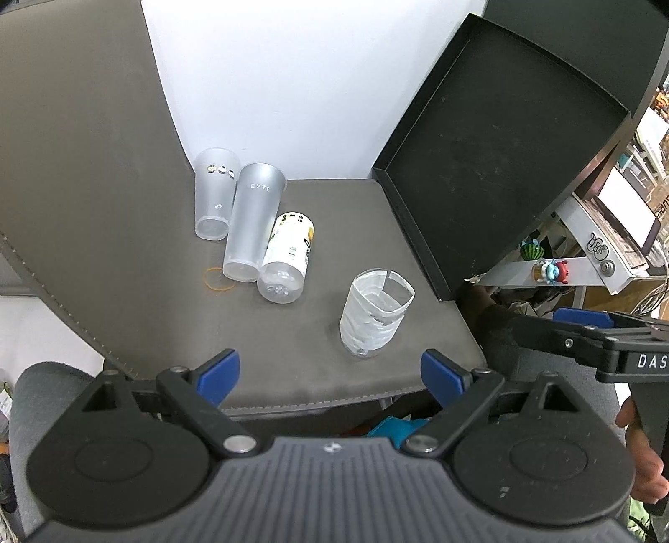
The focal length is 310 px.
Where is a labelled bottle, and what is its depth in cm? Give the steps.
Location: (287, 257)
Edge pixels: (266, 252), (308, 263)
Apparent span = √((308 - 266)² + (263 - 252)²) = 43 px
Actual span ≈ 5.7 cm
Depth = focal length × actual span / apparent span = 310 × 5.7 / 43 = 41.1 cm
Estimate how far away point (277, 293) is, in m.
0.401
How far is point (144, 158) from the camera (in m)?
0.303
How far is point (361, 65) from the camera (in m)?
0.435
